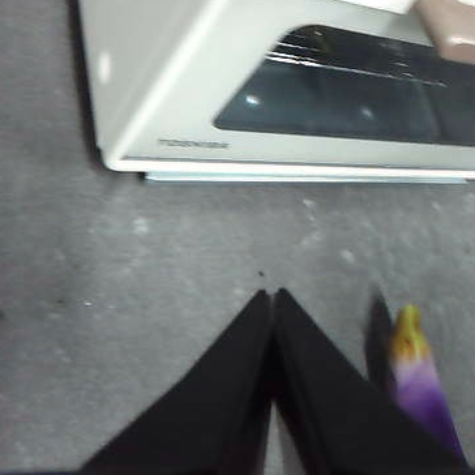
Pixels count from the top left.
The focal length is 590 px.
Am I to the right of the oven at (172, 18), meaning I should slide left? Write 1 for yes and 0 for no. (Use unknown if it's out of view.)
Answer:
1
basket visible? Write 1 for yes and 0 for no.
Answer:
0
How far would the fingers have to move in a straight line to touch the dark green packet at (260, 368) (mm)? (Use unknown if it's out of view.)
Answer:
unknown
